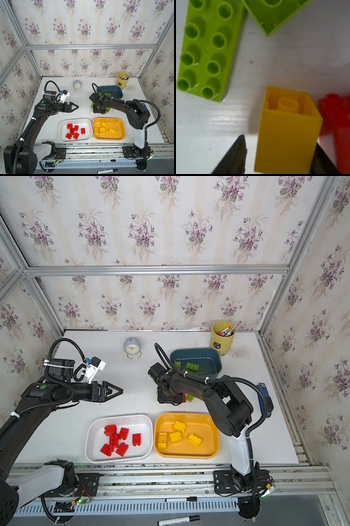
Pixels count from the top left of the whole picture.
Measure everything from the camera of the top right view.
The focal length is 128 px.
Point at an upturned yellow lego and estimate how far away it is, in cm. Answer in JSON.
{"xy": [286, 133], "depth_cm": 6.6}
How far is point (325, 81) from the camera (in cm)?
9.4
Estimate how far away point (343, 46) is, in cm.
8.8
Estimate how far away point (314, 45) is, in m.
0.088
